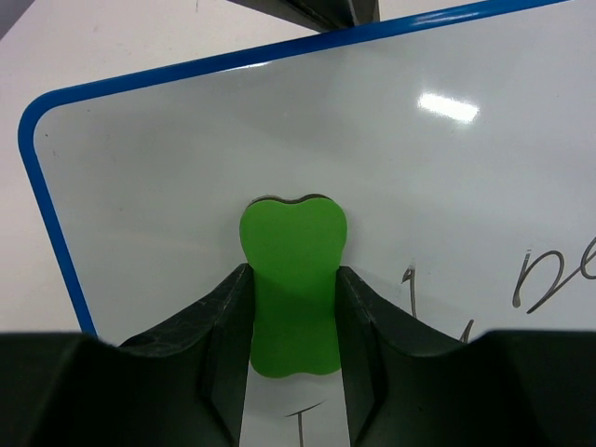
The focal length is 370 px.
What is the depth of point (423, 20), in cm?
13.1
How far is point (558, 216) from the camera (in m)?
0.154
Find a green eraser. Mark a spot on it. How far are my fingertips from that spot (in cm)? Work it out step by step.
Where the fingertips would meet: at (288, 268), depth: about 14.9 cm
Green eraser: at (291, 306), depth: about 13.9 cm
Forward = object depth - fingertip depth = 13.9 - 14.9 = -1.0 cm
Right of the fingertips: about 0.1 cm
Down from the fingertips: about 1.3 cm
Distance = sqrt(forward^2 + right^2 + down^2) = sqrt((-1.0)^2 + 0.1^2 + 1.3^2) = 1.6 cm
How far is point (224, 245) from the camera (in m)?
0.146
